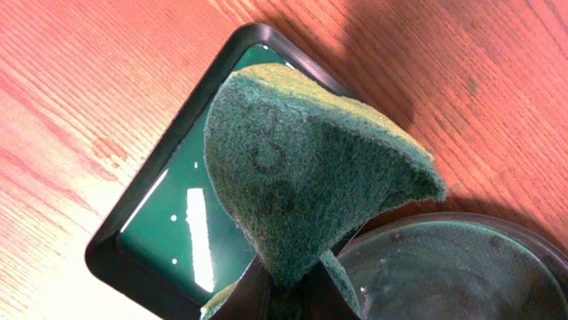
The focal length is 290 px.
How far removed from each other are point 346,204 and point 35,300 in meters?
0.397

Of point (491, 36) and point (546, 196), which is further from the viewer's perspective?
point (546, 196)

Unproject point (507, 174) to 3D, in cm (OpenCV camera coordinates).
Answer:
(23.0, 1.5, 29.7)

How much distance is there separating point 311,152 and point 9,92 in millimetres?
344

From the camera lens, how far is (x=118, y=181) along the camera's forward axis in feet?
0.947

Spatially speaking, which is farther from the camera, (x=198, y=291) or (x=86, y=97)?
(x=198, y=291)

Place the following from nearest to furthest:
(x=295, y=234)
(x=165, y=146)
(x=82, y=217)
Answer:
1. (x=295, y=234)
2. (x=165, y=146)
3. (x=82, y=217)

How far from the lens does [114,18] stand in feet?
0.869

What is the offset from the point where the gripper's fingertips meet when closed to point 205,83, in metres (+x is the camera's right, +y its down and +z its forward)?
(-0.068, -0.100, 0.152)

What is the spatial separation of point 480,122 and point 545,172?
0.091 m

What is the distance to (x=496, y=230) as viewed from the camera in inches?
11.79

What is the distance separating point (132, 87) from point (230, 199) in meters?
0.253

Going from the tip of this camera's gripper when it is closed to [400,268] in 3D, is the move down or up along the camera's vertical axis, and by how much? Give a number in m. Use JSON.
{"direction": "down", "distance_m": 0.083}

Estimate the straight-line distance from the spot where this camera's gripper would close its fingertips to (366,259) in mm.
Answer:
238

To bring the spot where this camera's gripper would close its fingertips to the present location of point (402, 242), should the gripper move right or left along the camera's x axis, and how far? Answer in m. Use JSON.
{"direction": "right", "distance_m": 0.124}

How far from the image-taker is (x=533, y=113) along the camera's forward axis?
287 mm

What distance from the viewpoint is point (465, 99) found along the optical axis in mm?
284

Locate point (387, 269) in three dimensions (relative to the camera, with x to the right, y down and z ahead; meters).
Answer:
(0.109, 0.117, 0.308)

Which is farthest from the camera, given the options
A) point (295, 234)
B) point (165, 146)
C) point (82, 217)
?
point (82, 217)

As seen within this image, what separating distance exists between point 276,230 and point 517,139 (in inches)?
12.87

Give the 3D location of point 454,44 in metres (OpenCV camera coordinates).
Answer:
(0.163, -0.112, 0.275)

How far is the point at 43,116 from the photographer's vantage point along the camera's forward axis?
277mm

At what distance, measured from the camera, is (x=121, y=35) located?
0.267 m

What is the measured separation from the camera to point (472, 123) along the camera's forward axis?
287mm

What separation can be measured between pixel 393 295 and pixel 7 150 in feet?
1.388

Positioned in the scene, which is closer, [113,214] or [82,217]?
[113,214]

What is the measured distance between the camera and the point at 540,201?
302mm
